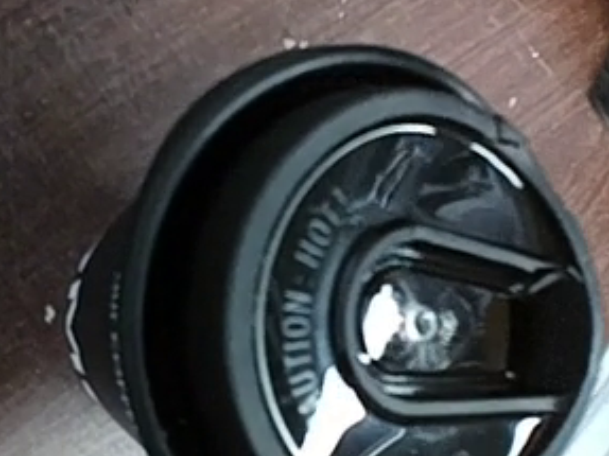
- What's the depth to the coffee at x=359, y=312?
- Approx. 0.097 meters.
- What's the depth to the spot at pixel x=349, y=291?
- Approx. 0.095 meters.
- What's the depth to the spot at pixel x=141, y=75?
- Approx. 0.214 meters.
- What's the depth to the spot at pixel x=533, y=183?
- Approx. 0.113 meters.
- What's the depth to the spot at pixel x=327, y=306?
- Approx. 0.094 meters.
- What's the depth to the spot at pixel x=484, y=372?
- Approx. 0.112 meters.
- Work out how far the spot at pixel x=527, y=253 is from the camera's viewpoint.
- Approx. 0.112 meters.
